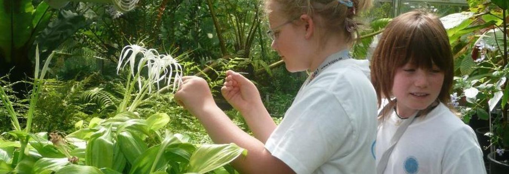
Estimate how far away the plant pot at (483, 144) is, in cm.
430.1
